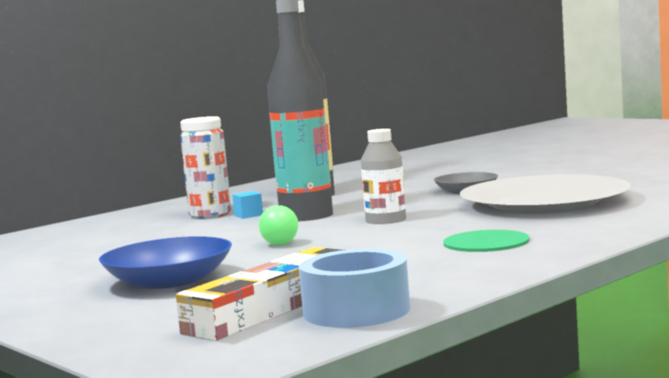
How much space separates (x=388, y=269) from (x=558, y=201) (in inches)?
21.03

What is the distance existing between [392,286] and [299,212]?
512 mm

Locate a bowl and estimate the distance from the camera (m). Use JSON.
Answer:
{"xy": [463, 177], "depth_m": 1.598}

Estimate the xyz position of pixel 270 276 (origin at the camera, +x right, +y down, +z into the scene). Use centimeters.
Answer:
(-6.0, 8.2, 98.0)

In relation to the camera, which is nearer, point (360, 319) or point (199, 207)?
point (360, 319)

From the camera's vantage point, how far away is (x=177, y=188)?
5.657 feet

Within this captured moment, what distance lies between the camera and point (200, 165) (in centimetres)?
149.5

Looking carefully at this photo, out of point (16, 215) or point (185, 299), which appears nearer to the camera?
point (185, 299)

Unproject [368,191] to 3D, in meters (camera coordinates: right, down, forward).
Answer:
(0.044, 0.004, 1.372)

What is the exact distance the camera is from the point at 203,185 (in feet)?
4.919

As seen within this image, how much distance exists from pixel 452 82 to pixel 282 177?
809mm

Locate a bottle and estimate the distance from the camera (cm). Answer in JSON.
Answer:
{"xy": [298, 124], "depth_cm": 141.4}

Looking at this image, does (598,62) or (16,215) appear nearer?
(16,215)

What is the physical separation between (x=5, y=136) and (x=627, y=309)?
6.561 feet

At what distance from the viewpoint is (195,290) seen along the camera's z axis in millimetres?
948

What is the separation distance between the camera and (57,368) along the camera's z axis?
2.919 feet

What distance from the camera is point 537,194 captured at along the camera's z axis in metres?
1.462

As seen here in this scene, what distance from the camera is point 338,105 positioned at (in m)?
1.948

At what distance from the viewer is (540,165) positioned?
5.717 feet
